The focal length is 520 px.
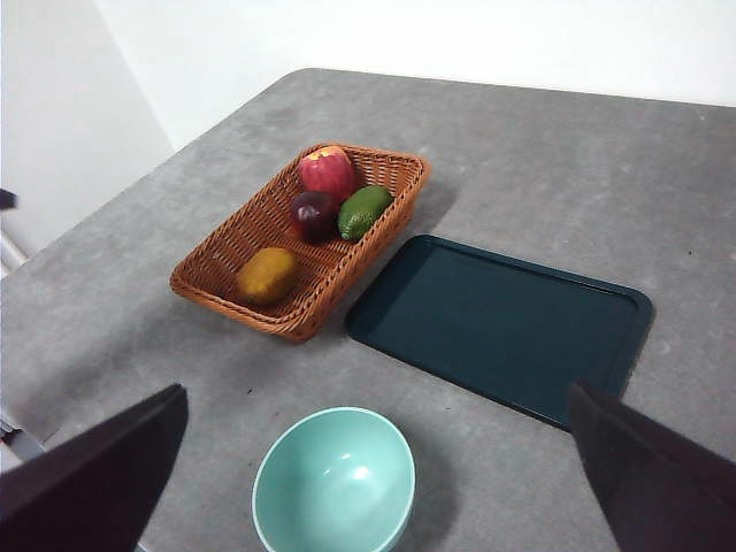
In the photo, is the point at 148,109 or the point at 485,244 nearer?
the point at 485,244

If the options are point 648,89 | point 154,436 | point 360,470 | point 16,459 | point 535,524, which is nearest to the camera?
point 154,436

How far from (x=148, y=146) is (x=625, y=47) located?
50.59 inches

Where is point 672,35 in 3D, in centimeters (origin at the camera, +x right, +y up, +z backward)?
(37.8, 30.7, -66.6)

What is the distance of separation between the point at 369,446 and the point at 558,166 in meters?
0.438

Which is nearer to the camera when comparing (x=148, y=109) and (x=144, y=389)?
(x=144, y=389)

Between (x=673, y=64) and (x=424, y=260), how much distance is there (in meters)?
0.438

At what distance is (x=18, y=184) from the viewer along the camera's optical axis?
1.281 m

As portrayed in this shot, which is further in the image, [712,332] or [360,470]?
[712,332]

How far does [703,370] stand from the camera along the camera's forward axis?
434 mm

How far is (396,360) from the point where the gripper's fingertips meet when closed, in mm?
387

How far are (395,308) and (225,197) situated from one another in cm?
36.9

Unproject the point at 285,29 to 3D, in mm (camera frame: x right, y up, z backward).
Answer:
(-179, 480, -1018)

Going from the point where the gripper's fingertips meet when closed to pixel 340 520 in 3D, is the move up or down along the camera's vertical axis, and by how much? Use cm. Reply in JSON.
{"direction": "down", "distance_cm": 16.2}

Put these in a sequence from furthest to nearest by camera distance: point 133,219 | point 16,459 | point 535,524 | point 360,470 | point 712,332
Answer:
point 133,219 → point 16,459 → point 712,332 → point 360,470 → point 535,524

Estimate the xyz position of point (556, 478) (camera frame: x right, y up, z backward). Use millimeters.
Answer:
(137, -157, -399)

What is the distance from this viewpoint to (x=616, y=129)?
27.29 inches

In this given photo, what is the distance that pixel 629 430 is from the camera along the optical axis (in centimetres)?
9.6

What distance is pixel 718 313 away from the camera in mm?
469

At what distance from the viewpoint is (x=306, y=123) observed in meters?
0.890

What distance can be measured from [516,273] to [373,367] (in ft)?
0.599

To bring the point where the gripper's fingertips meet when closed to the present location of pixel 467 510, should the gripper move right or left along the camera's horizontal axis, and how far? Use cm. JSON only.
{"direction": "right", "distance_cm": 6.8}

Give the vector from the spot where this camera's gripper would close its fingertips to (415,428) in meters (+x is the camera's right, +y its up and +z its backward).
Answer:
(0.033, -0.105, -0.330)

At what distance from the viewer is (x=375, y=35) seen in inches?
36.20

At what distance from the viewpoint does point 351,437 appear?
0.430 metres

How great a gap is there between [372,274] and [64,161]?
113.6 cm

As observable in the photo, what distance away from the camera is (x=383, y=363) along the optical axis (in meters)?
0.507
